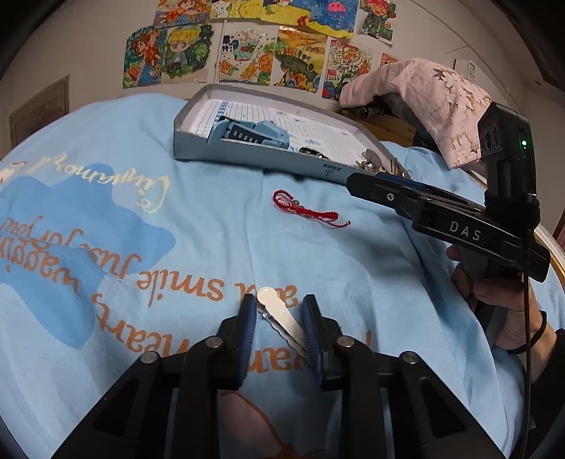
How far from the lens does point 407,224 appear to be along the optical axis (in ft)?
0.70

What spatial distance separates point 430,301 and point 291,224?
12.7 cm

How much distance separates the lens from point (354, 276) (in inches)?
5.40

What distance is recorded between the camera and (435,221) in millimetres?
98

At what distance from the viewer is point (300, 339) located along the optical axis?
0.10 meters

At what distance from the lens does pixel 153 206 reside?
157 millimetres

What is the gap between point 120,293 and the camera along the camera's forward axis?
10.1 centimetres

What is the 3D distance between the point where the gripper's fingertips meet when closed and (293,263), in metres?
0.03

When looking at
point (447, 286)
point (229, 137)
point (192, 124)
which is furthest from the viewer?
point (192, 124)

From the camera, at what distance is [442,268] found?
0.17 m

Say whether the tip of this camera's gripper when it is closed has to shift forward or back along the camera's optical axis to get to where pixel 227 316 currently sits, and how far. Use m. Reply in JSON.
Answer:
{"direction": "back", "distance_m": 0.022}

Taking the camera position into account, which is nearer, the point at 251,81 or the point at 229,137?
the point at 229,137

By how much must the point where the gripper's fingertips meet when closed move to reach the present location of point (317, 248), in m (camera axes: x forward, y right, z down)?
(0.028, 0.028, -0.033)

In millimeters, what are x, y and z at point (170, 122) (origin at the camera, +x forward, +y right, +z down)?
(236, -151, -170)

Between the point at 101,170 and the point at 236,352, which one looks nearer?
the point at 236,352

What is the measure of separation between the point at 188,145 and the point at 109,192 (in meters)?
0.10

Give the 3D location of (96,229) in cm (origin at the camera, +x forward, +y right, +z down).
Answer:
(11.6, -13.2, -1.2)

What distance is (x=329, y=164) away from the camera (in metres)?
0.24

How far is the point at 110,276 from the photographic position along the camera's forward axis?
104 millimetres

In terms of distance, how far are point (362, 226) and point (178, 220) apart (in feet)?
0.53

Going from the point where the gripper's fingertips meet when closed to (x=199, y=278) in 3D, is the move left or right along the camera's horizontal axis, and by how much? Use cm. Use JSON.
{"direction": "left", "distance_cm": 4.8}

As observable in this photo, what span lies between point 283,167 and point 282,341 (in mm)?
193

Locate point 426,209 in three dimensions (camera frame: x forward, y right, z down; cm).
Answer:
(9.8, 8.0, -2.0)

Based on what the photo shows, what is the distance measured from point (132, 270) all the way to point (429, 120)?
0.70m

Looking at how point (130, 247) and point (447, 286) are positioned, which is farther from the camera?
point (447, 286)

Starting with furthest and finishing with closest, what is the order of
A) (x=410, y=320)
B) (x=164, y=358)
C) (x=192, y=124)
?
(x=192, y=124) → (x=410, y=320) → (x=164, y=358)

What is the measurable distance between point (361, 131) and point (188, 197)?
430mm
